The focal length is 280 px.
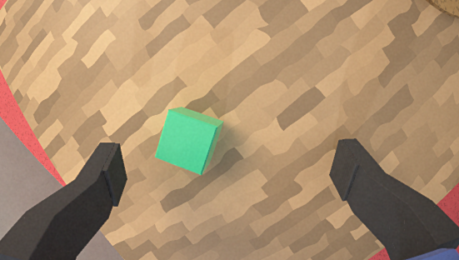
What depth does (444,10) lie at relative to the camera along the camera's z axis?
0.398ft

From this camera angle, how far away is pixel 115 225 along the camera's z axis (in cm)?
16.2

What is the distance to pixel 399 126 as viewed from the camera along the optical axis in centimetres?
13.7

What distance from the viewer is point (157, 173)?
15.4 cm

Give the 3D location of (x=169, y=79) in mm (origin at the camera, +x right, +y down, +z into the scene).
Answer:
(-32, -27, 146)

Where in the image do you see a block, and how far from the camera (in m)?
[188,139], 0.125 m

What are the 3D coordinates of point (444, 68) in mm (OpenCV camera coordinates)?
(129, -34, 130)

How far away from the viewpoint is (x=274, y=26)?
0.14 meters

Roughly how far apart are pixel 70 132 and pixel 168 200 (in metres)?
0.08

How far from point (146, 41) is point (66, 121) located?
7.3cm

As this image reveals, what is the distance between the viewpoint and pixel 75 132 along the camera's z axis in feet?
0.51

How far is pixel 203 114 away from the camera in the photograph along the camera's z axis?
0.14 metres

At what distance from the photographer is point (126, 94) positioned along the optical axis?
149mm
